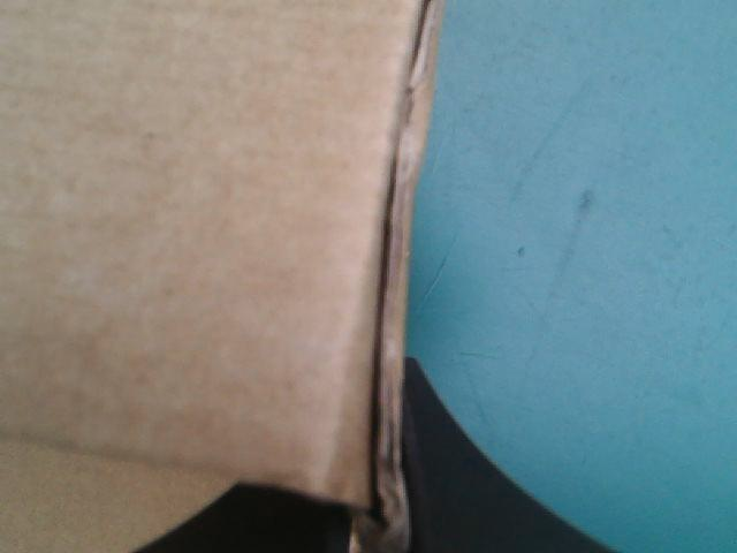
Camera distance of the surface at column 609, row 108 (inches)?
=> 10.4 inches.
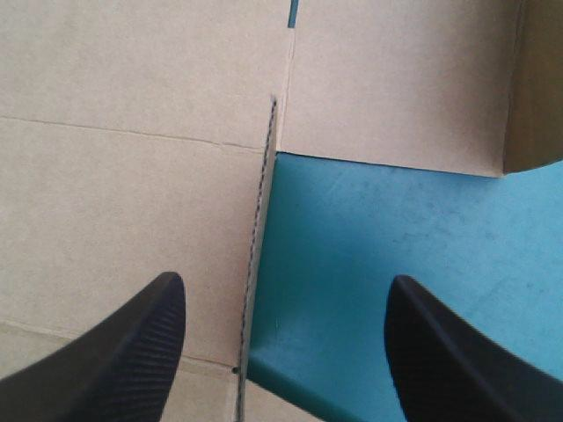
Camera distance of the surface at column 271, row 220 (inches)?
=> 8.3 inches.
